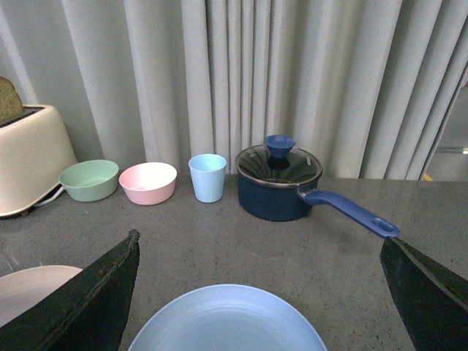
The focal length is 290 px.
Question: How much distance separates the camera from the long handle? (Unit: centimeters) Number only.
Answer: 41.1

Question: how far is the long handle off the gripper centerline, left or right? (Unit: centimeters) Number only. Positive means right.
Answer: 16.7

